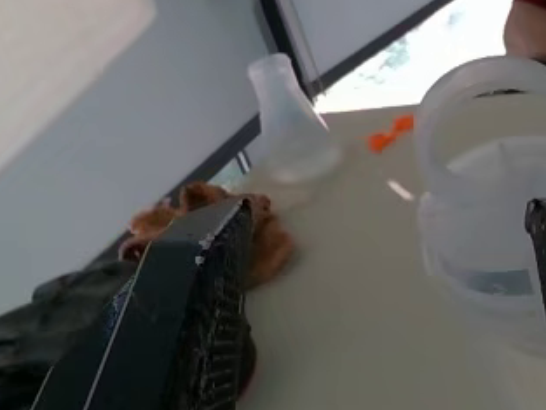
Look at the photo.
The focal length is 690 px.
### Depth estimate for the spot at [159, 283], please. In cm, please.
around 7.5 centimeters

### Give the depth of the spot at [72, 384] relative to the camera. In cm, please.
around 6.6 centimeters

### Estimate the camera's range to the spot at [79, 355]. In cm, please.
around 6.8 centimeters

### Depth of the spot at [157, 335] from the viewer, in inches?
around 2.7 inches

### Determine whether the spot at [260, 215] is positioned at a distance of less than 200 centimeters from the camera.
yes

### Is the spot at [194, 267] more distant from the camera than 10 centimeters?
no

